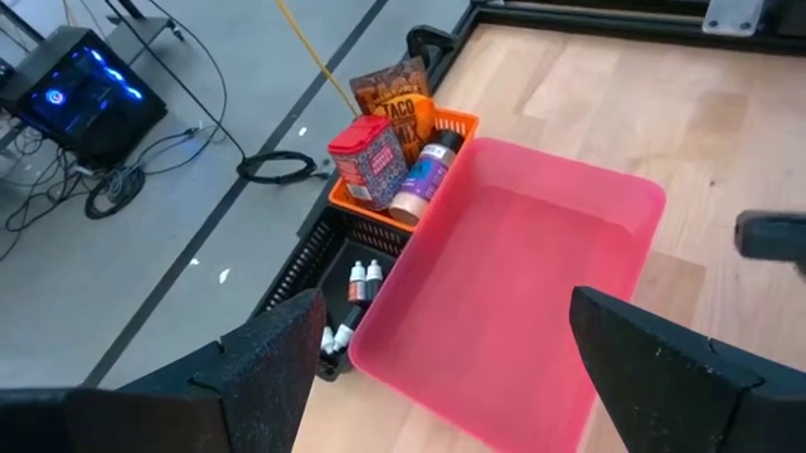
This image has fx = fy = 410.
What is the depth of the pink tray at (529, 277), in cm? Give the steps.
True size ≈ 26.0 cm
Edges: (454, 424), (551, 155)
Size in the image = √((551 - 454)² + (424 - 155)²) = 286 px
Depth = focal length · true size / size in the image = 410 · 26.0 / 286 = 37.3 cm
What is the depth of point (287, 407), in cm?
8.3
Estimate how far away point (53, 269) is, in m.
1.797
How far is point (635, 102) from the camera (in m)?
0.465
